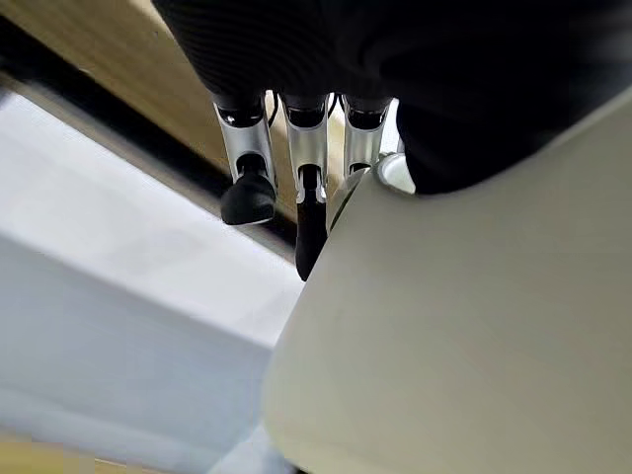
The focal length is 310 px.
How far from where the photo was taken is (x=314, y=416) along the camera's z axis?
8.7cm

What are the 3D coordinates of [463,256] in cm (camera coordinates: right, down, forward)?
(2.8, 0.0, 6.2)

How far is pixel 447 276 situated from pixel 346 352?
0.032 m

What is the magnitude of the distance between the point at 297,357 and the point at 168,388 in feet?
1.280

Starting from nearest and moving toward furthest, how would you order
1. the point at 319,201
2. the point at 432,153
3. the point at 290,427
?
the point at 432,153
the point at 290,427
the point at 319,201

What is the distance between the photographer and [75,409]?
35.0 cm

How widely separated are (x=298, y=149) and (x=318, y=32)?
3.59 inches

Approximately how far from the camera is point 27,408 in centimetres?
32.7

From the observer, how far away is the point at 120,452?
36.4cm

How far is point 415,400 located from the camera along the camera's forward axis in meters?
0.063

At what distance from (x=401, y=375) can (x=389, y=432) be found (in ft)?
0.040

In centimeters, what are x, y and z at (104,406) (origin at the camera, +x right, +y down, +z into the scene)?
(-25.8, 17.8, 36.4)

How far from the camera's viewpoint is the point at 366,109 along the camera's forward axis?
0.418 feet

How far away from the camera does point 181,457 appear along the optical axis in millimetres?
396

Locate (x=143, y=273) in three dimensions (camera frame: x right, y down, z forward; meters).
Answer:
(-0.232, 0.023, 0.399)

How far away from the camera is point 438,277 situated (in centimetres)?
6.5

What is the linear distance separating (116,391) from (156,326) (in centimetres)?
8.4

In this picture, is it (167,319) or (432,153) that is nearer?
(432,153)

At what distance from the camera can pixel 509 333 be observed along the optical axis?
2.13 inches

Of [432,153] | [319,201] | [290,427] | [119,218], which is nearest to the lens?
[432,153]

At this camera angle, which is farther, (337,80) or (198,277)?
(198,277)

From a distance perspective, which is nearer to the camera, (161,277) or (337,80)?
(337,80)
